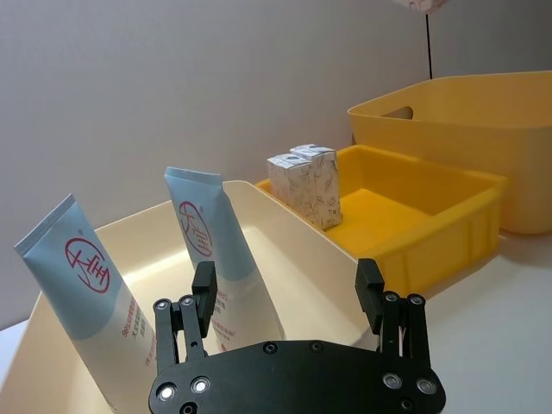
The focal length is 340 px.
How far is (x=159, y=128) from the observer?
1.413ft

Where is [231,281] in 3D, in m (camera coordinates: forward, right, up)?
(0.202, -0.026, -0.043)

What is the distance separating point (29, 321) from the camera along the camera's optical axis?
284mm

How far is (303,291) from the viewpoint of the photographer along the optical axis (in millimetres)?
341

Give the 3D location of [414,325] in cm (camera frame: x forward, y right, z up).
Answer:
(14.3, 5.9, -5.0)

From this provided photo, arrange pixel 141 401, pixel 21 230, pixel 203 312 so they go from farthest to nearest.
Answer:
pixel 21 230 > pixel 141 401 > pixel 203 312

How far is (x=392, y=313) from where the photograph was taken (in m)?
0.148

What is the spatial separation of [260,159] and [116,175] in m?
0.193

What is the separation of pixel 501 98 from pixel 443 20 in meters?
0.167

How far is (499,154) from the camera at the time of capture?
306 millimetres

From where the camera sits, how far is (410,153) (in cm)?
41.2

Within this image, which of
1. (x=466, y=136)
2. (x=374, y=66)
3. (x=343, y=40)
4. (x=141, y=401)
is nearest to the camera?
(x=141, y=401)

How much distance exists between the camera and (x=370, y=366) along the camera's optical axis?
0.114 meters

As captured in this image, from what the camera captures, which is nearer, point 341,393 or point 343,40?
point 341,393

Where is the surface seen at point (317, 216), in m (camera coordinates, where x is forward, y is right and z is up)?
(0.420, 0.053, -0.010)

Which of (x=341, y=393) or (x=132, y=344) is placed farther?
(x=132, y=344)

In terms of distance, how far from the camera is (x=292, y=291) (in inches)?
13.74

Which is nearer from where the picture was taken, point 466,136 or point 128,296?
point 128,296

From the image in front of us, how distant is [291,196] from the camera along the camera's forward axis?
0.392 metres

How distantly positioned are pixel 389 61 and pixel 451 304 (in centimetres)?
39.7

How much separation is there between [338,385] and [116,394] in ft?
0.554

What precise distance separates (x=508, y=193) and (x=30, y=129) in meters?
0.506

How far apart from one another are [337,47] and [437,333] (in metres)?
0.403
